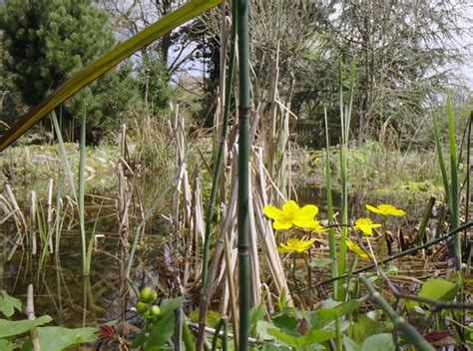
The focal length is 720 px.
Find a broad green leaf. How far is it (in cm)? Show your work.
Position in the image: (367, 328)
Opposite edges: (349, 333), (391, 323)
Apparent size = √((391 - 349)² + (333 - 323)²) = 43 px
Physical size ≈ 3.3 cm
Depth = focal length · physical size / apparent size = 720 · 3.3 / 43 = 55.3 cm
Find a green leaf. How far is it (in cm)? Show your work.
Position in the image: (332, 313)
Opposite edges: (310, 323), (358, 302)
Apparent size = √((358 - 310)² + (323 - 302)²) = 52 px
Physical size ≈ 3.7 cm
Depth = focal length · physical size / apparent size = 720 · 3.7 / 52 = 51.2 cm
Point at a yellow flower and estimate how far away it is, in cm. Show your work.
Position in the image: (291, 215)
Opposite edges: (266, 215), (317, 212)
Apparent size = √((317 - 266)² + (215 - 212)²) = 51 px
Physical size ≈ 4.4 cm
Depth = focal length · physical size / apparent size = 720 · 4.4 / 51 = 62.1 cm
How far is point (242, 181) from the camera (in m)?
0.396
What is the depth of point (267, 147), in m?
0.866
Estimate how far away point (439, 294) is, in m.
0.510
